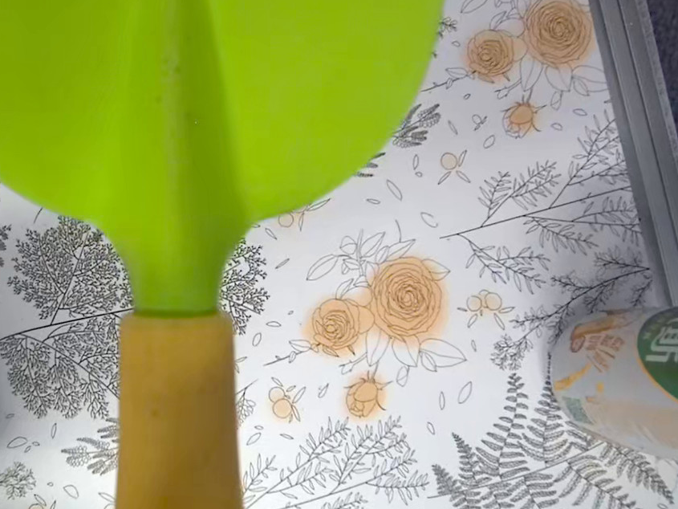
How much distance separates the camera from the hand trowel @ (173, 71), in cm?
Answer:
6.6 cm
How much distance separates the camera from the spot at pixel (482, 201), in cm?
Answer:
34.1 cm
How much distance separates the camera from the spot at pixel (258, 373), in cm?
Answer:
29.5 cm
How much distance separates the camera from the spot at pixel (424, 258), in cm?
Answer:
32.8 cm
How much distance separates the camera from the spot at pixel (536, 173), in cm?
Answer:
35.1 cm
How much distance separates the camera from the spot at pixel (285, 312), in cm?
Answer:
30.3 cm
